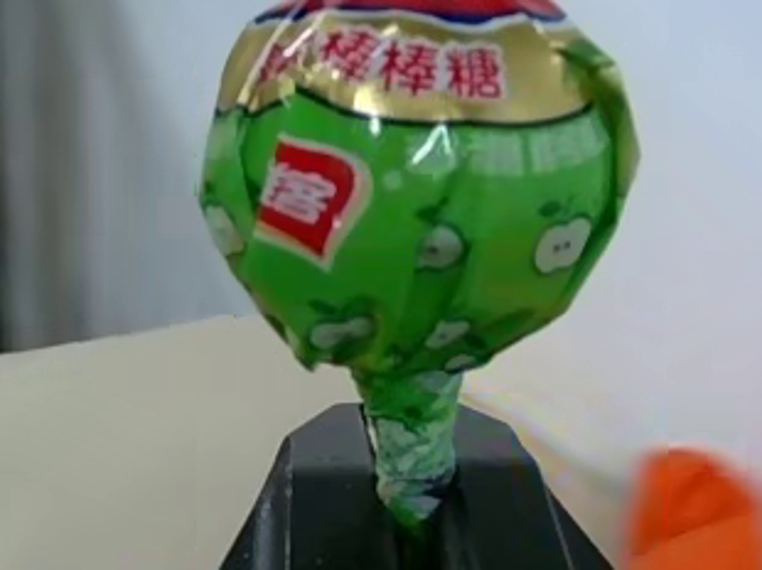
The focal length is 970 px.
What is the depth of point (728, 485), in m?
0.523
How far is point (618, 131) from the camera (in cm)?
6.8
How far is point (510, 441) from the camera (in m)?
0.081
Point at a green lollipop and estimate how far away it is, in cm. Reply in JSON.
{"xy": [421, 146], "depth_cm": 6.2}
